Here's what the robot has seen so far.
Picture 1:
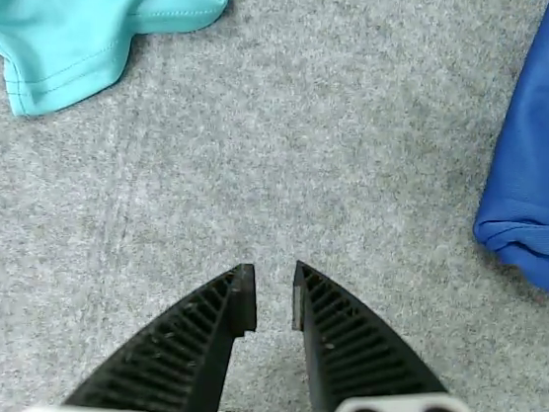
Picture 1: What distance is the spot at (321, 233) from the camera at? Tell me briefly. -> The camera is 27.1 cm from the spot at (321, 233).
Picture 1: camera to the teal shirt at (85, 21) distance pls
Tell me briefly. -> 23.7 cm.
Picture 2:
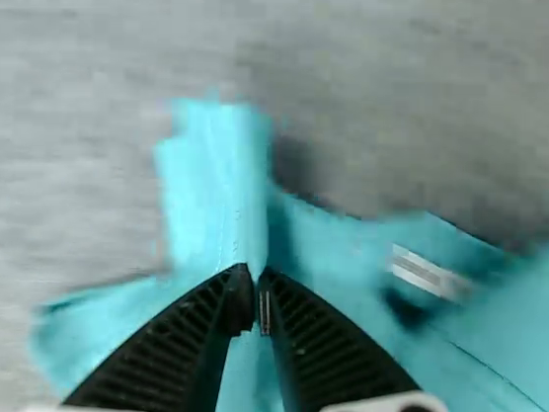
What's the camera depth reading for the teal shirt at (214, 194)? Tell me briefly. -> I'd say 14.4 cm.
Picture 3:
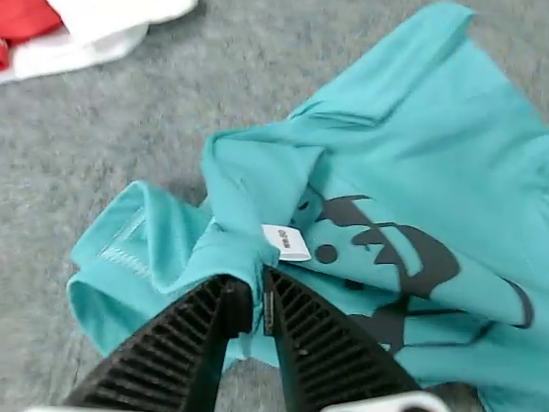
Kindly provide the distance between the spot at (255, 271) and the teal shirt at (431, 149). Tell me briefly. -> Looks like 13.8 cm.
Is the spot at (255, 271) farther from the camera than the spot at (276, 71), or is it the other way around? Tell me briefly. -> The spot at (276, 71), by depth.
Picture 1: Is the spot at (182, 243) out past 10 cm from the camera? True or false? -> true
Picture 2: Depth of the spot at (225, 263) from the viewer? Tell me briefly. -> Depth: 14.9 cm.
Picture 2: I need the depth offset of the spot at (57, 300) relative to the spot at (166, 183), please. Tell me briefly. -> The spot at (57, 300) is 2.5 cm farther back.
